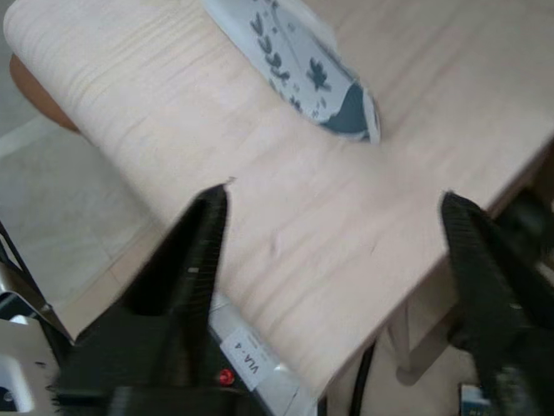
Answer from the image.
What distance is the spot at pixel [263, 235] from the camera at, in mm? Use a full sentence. Looking through the camera, the spot at pixel [263, 235] is about 227mm away.
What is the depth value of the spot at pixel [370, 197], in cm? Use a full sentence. The spot at pixel [370, 197] has a depth from the camera of 21.6cm.
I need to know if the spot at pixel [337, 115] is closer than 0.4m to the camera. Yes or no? yes
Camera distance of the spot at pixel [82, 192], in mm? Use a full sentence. The estimated depth of the spot at pixel [82, 192] from the camera is 1546mm.
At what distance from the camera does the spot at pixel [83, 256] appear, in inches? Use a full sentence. Looking through the camera, the spot at pixel [83, 256] is about 55.6in away.
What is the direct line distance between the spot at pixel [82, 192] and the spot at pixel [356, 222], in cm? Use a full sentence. The Euclidean distance from the spot at pixel [82, 192] to the spot at pixel [356, 222] measures 153.5cm.
